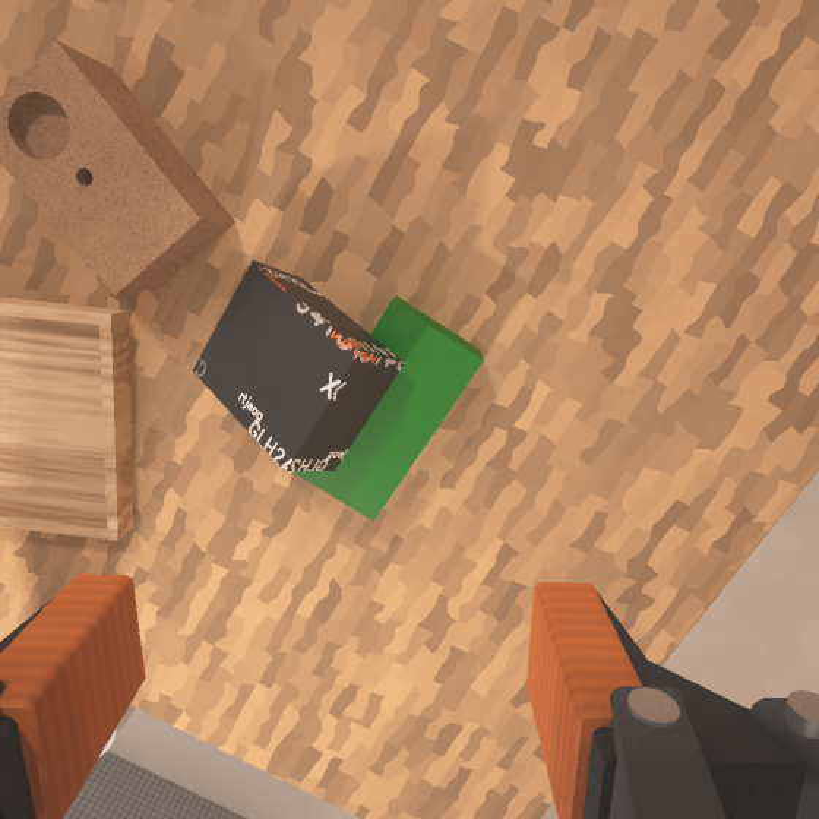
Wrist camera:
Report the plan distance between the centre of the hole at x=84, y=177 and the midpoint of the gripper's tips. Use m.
around 0.195 m
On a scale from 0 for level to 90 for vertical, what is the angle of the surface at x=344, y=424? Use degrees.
around 57 degrees
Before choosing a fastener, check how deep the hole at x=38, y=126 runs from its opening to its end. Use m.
around 0.011 m
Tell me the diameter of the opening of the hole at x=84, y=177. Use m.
around 0.009 m
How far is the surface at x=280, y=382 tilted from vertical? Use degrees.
around 57 degrees
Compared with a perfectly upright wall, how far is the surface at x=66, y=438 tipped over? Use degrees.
around 90 degrees
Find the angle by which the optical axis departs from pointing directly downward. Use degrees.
around 15 degrees
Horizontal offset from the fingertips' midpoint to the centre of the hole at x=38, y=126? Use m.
around 0.225 m
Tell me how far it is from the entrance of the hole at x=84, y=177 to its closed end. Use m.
around 0.010 m
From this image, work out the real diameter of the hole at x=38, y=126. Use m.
around 0.033 m
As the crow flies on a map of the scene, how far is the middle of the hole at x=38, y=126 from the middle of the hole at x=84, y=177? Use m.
around 0.032 m
